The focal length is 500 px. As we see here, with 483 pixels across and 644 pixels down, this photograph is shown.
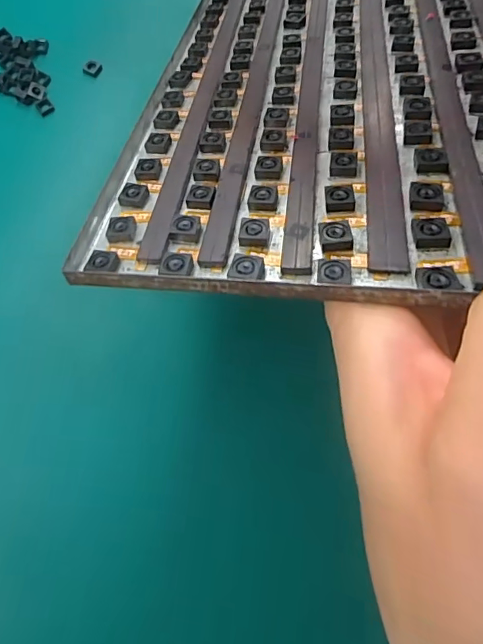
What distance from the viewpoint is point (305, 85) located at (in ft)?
0.638

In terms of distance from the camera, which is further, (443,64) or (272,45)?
(272,45)

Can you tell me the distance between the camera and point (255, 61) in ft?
0.683

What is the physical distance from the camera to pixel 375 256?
13.8cm

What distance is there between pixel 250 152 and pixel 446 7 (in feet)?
0.400

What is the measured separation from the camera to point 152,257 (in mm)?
148

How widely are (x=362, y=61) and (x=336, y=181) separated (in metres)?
0.077

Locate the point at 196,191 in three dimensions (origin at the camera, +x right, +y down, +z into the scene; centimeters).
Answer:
(-1.5, -4.5, 16.0)

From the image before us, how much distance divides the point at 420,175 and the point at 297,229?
0.044 meters

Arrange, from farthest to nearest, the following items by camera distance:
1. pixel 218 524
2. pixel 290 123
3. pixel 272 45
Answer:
pixel 218 524
pixel 272 45
pixel 290 123

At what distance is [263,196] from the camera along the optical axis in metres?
0.155

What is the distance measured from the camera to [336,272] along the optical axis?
13.4 cm

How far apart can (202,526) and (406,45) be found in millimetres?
307

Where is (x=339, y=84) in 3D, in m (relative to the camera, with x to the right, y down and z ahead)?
(0.039, -0.094, 0.186)

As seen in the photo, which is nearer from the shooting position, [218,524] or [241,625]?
[241,625]

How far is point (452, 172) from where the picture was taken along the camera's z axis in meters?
0.151

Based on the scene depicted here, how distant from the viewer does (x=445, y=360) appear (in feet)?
0.409

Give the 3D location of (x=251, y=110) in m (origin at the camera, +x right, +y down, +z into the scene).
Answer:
(0.004, -0.086, 0.189)

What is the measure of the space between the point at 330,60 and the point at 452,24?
5.2 centimetres

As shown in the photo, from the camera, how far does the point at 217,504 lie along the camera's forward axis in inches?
14.64

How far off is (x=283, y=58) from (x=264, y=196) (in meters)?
0.092

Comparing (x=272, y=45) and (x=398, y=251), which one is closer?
(x=398, y=251)

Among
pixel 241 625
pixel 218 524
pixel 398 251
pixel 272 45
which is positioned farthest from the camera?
pixel 218 524
